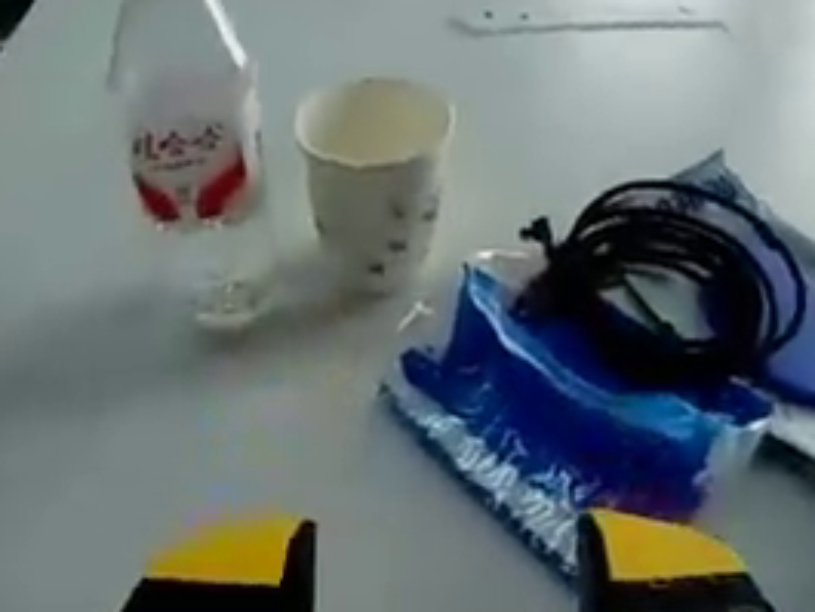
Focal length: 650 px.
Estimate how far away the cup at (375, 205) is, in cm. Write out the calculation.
Real size ~ 9.8 cm
Edge pixels: (375, 78), (375, 290)
Apparent size = 290 - 78 = 212 px
Depth = focal length * real size / apparent size = 650 * 9.8 / 212 = 30.0 cm
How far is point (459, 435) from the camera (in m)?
0.235
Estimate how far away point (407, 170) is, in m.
0.250
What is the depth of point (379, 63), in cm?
48.7
